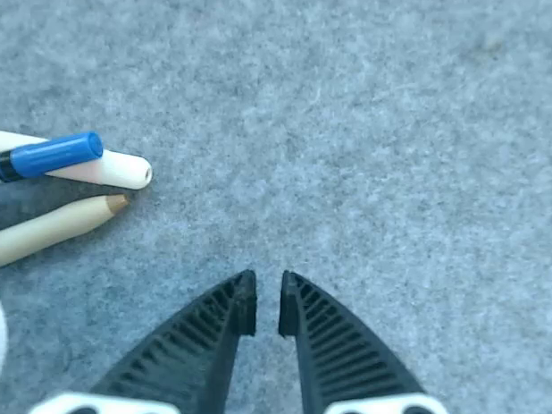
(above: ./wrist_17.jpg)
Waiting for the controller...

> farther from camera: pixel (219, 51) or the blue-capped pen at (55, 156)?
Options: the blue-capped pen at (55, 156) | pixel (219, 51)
pixel (219, 51)
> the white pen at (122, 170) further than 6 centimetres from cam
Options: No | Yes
Yes
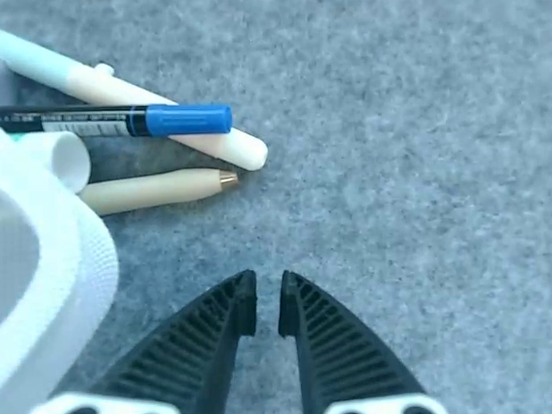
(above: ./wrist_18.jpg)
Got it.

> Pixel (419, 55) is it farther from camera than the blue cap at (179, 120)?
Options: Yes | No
Yes
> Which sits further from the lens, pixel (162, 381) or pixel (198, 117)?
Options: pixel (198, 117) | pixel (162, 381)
pixel (198, 117)
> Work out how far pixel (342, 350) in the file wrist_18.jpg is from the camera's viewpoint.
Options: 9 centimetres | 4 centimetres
9 centimetres
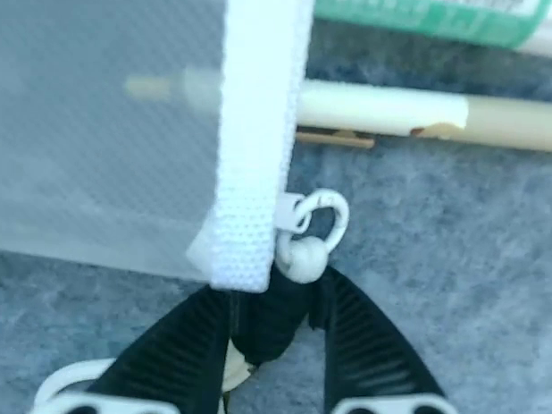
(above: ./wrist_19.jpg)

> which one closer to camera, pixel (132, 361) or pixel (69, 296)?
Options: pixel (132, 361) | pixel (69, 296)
pixel (132, 361)
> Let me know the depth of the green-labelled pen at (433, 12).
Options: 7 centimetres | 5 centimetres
7 centimetres
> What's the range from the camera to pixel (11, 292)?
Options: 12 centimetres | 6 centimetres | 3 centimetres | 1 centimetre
12 centimetres
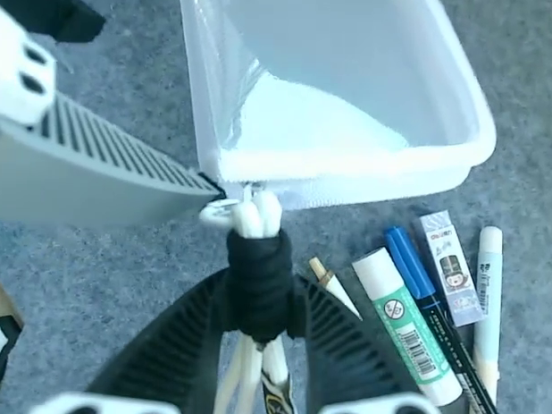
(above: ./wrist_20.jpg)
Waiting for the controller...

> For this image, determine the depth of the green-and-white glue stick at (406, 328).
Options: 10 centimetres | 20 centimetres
20 centimetres
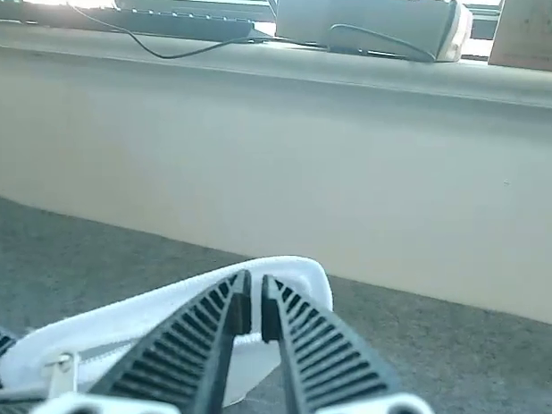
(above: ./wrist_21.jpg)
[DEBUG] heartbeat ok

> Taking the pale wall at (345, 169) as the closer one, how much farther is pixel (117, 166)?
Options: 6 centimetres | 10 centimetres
10 centimetres
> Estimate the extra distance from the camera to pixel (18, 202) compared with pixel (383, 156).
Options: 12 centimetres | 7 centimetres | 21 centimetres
21 centimetres
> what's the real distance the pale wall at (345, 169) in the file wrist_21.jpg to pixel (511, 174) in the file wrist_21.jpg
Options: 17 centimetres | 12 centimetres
17 centimetres
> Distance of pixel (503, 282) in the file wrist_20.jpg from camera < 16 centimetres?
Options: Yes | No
No
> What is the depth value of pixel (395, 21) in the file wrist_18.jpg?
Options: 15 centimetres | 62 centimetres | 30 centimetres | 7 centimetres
15 centimetres
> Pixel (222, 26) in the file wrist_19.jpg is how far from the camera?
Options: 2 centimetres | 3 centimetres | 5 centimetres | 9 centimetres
9 centimetres
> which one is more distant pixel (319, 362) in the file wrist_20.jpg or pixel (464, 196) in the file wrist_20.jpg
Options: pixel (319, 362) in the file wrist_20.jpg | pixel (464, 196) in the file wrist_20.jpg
pixel (464, 196) in the file wrist_20.jpg
